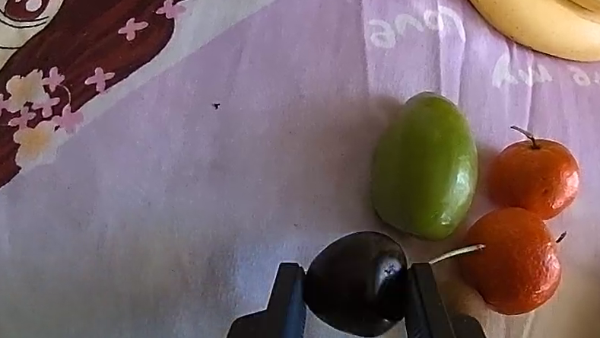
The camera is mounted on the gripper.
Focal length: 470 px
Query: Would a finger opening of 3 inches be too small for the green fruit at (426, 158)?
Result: No
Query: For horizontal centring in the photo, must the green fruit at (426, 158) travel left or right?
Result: Left
